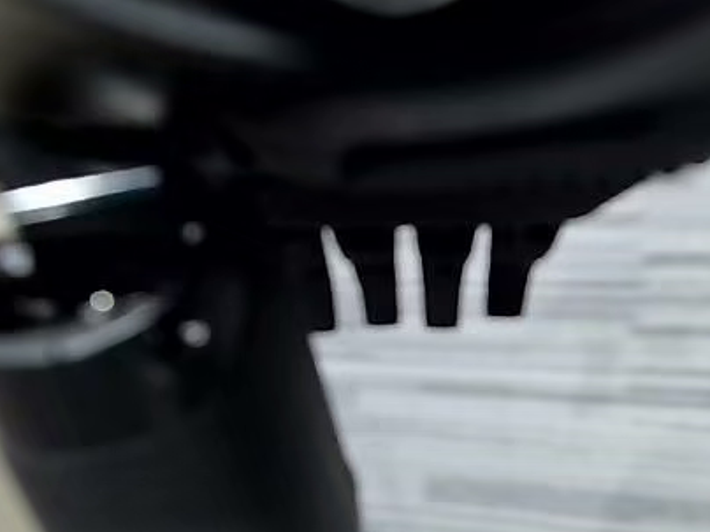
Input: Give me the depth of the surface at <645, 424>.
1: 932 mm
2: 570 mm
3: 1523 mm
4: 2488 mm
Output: 2: 570 mm
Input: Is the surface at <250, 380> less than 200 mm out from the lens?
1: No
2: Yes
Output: 2: Yes
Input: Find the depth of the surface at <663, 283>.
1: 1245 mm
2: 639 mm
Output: 2: 639 mm
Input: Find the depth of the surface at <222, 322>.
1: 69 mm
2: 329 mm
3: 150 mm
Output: 1: 69 mm
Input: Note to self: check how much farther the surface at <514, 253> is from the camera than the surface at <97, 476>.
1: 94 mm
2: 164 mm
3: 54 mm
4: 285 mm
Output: 3: 54 mm
